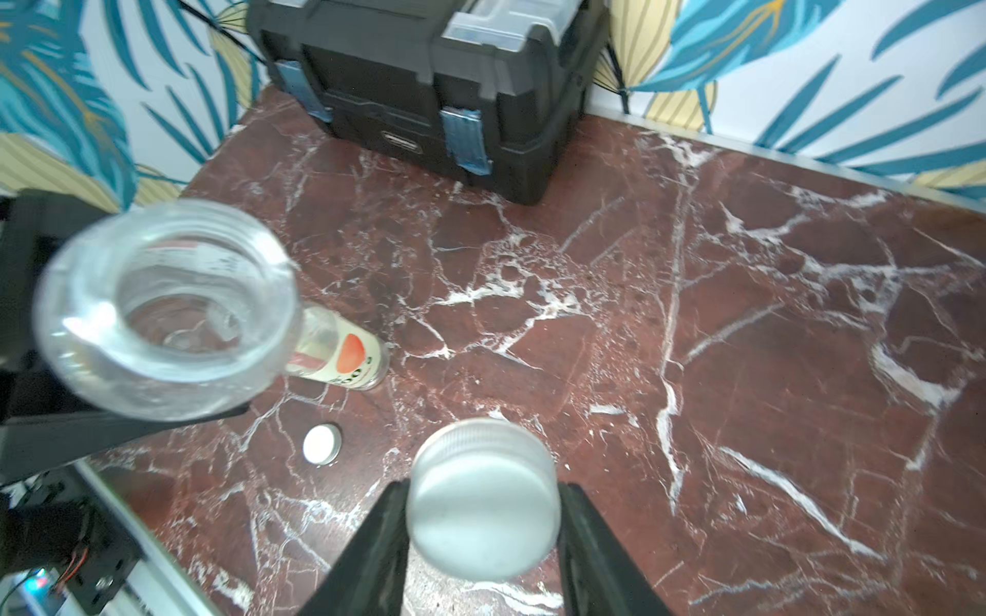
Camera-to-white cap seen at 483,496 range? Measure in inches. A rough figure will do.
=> 3 inches
